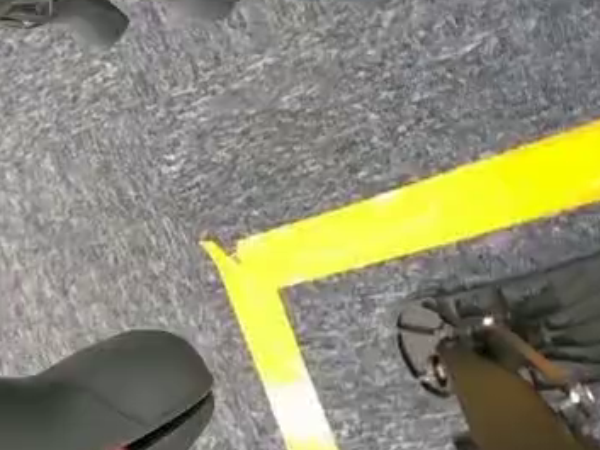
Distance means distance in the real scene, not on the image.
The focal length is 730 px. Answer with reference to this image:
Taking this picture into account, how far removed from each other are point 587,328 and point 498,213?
0.121m

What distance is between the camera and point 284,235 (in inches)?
31.24

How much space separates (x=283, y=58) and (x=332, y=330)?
0.957ft

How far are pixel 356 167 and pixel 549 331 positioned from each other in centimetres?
22.9

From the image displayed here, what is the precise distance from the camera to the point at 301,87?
2.426ft

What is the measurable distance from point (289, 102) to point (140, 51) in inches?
7.92

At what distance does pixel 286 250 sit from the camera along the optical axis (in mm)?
799

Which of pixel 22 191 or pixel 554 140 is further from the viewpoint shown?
pixel 22 191

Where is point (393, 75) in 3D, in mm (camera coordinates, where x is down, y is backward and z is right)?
(-141, -694, 86)

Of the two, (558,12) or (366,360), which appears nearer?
(558,12)

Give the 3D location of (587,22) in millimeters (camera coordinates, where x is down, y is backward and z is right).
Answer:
(-165, -613, 231)

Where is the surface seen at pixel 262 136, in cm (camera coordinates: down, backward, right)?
(-9.4, -77.4, -4.1)

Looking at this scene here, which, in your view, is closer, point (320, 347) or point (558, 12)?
point (558, 12)

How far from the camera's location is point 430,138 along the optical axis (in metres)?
0.695

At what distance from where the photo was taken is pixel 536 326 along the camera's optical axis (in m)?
0.678

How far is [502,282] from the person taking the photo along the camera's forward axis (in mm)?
702

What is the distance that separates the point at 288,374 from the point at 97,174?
0.337 m

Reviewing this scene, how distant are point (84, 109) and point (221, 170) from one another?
213mm

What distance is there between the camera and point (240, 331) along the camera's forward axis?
2.808 feet

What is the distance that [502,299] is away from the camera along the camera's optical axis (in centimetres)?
69.8

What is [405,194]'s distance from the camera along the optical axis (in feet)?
2.364
